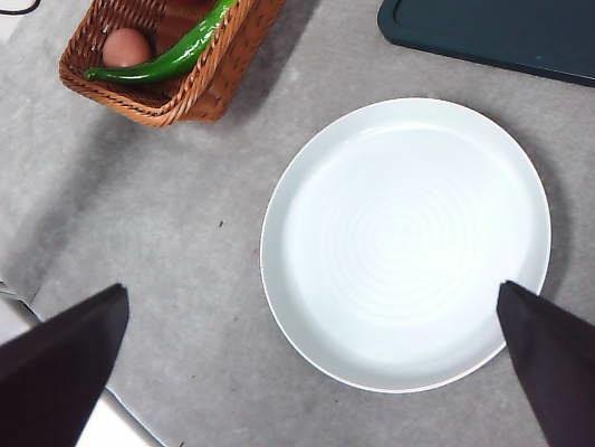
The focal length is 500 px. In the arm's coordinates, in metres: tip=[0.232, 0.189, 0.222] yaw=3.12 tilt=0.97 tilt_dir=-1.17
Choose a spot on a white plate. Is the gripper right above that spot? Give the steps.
White plate: pixel (404, 240)
Where the gripper would land: (494, 379)
Offset right in the image ≈ -0.040 m
Offset up in the image ≈ 0.082 m
Image right, in the arm's axes = (cos(yaw), sin(yaw)) = (cos(3.12), sin(3.12)) = (-1.000, 0.022)
Image up, in the arm's axes = (-sin(yaw), cos(yaw)) = (-0.022, -1.000)
Move = offset right × image right + offset up × image up = -0.040 × (-1.000, 0.022) + 0.082 × (-0.022, -1.000) = (0.038, -0.083) m
Target = tip + move = (0.232, 0.189) + (0.038, -0.083) = (0.270, 0.106) m
Distance to move = √(0.038² + (-0.083)²) = 0.091 m
Lined up (within 0.02 m)? 0.091 ≥ 0.02, so no
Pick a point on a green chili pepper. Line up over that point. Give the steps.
Green chili pepper: pixel (169, 57)
Where the gripper would land: (494, 379)
Offset right in the image ≈ -0.225 m
Offset up in the image ≈ 0.270 m
Image right, in the arm's axes = (cos(yaw), sin(yaw)) = (cos(3.12), sin(3.12)) = (-1.000, 0.022)
Image up, in the arm's axes = (-sin(yaw), cos(yaw)) = (-0.022, -1.000)
Move = offset right × image right + offset up × image up = -0.225 × (-1.000, 0.022) + 0.270 × (-0.022, -1.000) = (0.219, -0.275) m
Target = tip + move = (0.232, 0.189) + (0.219, -0.275) = (0.451, -0.086) m
Distance to move = √(0.219² + (-0.275)²) = 0.352 m
Already lined up (within 0.02 m)? 0.352 ≥ 0.02, so no
